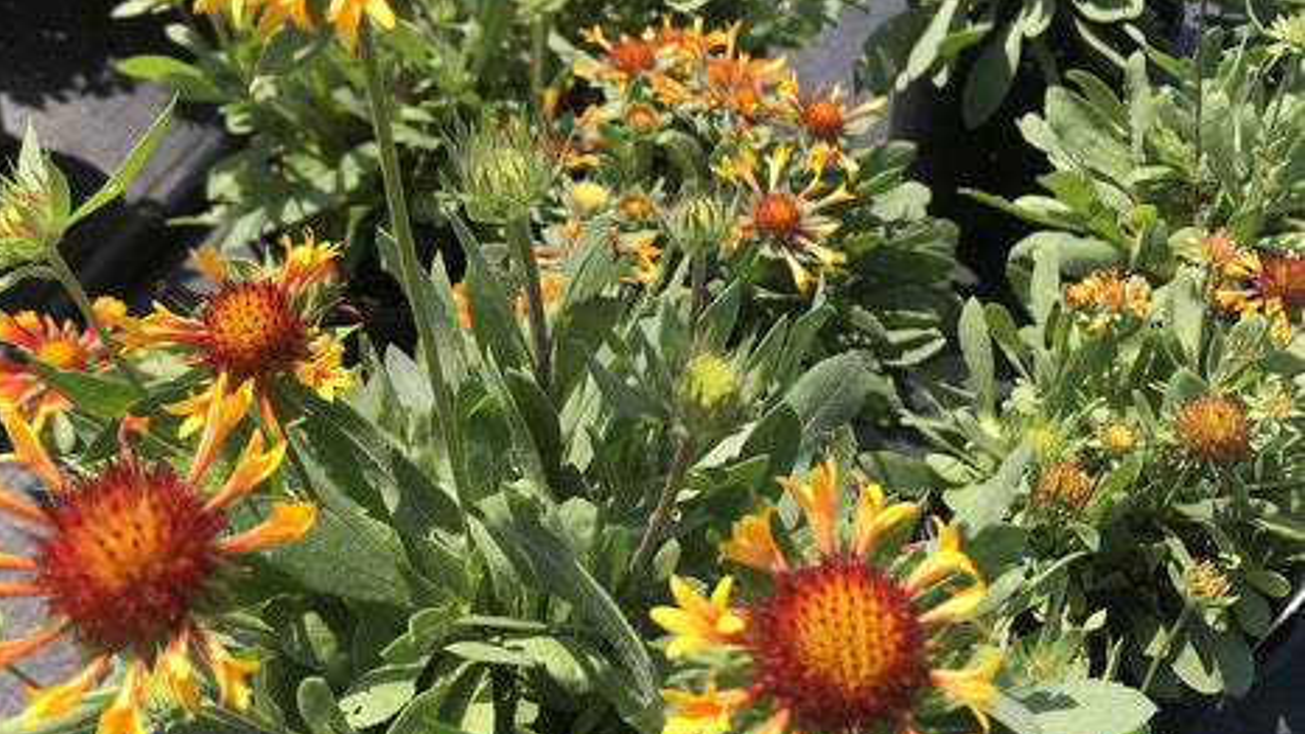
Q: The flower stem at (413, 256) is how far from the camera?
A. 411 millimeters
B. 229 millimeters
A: A
